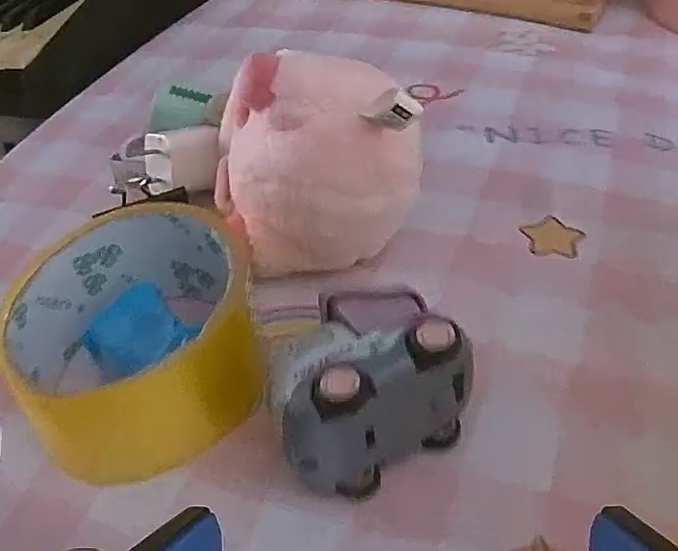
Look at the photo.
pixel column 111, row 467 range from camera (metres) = 0.206
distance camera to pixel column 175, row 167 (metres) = 0.293
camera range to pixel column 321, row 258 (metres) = 0.257
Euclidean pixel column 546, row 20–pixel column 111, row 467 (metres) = 0.371
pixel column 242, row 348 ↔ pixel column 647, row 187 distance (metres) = 0.196
